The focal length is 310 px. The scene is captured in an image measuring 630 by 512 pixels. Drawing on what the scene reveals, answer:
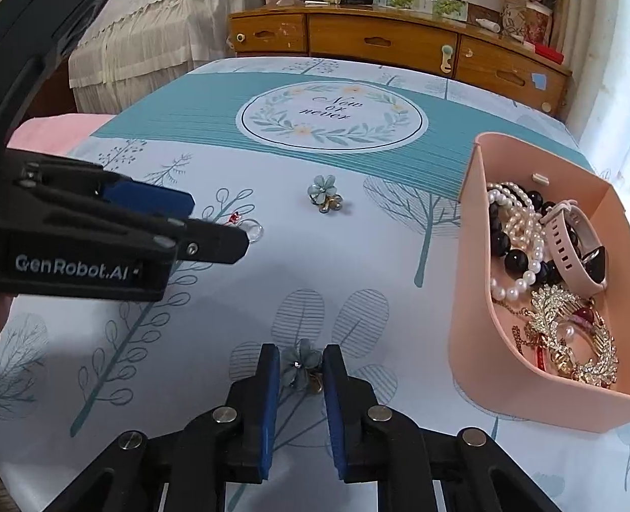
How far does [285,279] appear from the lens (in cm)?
16.3

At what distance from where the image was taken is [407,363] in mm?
131

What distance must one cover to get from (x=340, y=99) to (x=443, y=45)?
0.68 metres

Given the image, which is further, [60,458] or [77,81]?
[77,81]

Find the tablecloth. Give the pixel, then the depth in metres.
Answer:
(361,276), 0.163 metres

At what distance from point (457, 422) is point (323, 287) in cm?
9.4

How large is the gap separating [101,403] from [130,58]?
168.4 centimetres

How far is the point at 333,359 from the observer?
108 millimetres

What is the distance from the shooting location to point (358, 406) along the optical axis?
82 mm

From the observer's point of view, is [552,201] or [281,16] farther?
[281,16]

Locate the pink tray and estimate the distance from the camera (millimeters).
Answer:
[533,388], 85 millimeters

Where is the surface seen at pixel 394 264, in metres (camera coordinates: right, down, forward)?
(0.044, 0.005, 0.168)

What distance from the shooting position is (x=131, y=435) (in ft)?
0.20

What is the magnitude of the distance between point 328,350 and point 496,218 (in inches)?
5.37

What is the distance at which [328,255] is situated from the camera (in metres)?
0.17

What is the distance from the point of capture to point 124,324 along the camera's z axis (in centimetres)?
14.5

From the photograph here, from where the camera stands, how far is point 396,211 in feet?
0.65

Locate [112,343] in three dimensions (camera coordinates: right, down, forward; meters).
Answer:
(-0.110, 0.046, 0.138)

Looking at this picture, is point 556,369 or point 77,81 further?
point 77,81
